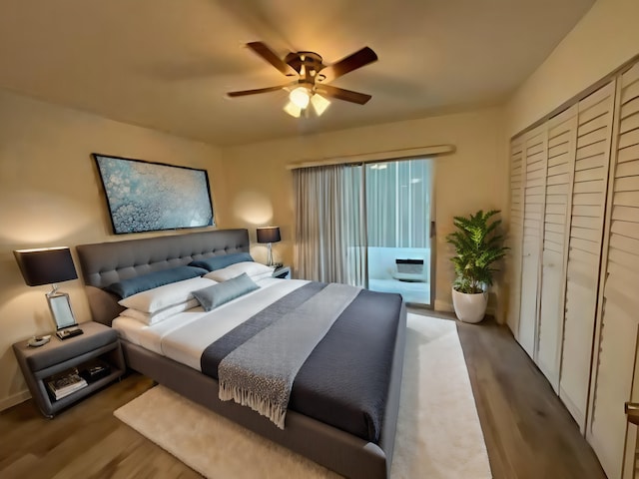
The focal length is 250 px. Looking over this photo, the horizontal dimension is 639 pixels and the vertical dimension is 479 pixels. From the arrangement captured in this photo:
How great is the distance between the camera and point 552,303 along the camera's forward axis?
1967mm

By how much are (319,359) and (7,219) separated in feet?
9.02

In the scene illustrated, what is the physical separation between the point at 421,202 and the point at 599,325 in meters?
2.21

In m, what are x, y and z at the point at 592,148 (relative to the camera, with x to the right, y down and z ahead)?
(1.62, -0.54, 1.50)

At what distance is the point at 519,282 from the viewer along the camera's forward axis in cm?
258

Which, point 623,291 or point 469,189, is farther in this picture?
point 469,189

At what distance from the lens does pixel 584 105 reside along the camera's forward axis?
1.57 meters

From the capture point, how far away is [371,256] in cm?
385

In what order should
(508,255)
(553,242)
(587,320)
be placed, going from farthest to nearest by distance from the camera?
(508,255), (553,242), (587,320)

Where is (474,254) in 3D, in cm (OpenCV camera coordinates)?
(175, 17, 286)

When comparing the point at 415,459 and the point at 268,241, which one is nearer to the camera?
the point at 415,459

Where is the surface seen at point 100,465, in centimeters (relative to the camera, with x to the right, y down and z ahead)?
(-132, 136, 153)

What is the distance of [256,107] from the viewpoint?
103 inches

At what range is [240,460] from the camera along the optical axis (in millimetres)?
1503

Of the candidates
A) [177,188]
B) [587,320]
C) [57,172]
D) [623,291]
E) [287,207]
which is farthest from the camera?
[287,207]

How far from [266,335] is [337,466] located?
901 millimetres

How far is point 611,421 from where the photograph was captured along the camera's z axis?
4.30 feet

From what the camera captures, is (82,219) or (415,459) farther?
(82,219)

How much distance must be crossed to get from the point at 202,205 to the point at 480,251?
146 inches

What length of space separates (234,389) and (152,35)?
2.21 m

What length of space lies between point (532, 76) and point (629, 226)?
164 cm

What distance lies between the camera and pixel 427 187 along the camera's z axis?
10.9ft

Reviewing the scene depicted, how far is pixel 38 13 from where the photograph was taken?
1299 millimetres
